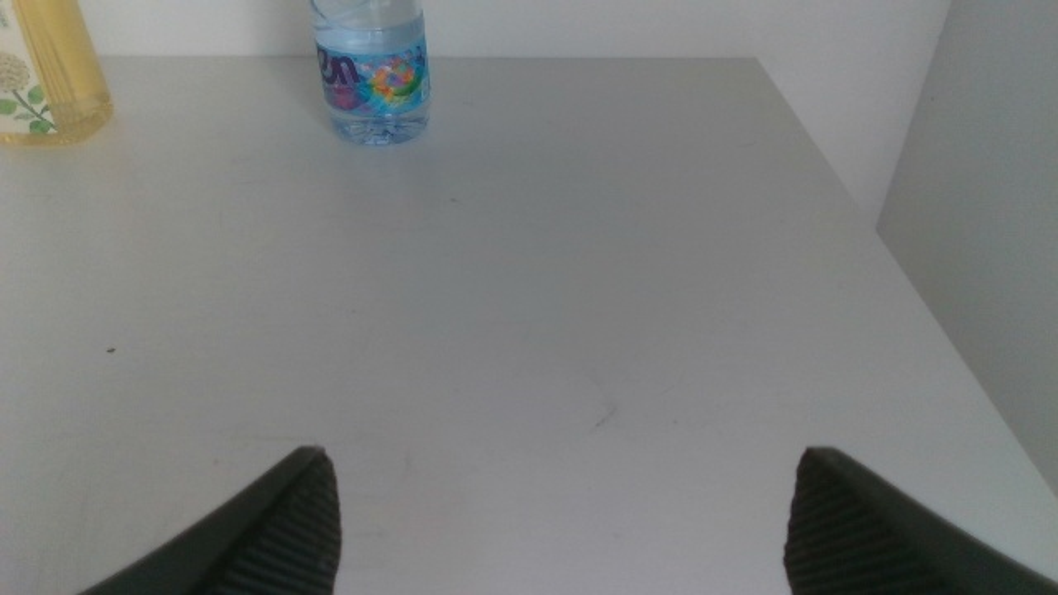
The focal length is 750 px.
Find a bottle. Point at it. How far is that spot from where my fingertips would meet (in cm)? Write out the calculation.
Where the fingertips would meet: pixel (564, 502), depth ≈ 11.9 cm
Bottle: pixel (369, 30), depth ≈ 43.4 cm
Forward = object depth − fingertip depth = 43.4 − 11.9 = 31.5 cm
Right of the fingertips ≈ -9.3 cm
Down from the fingertips ≈ -18.9 cm
Straight-line distance = √(forward² + right² + down²) = √(31.5² + (-9.3)² + (-18.9)²) = 37.9 cm
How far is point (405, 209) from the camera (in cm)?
42.1
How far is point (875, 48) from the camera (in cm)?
60.4
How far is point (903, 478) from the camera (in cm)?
27.6
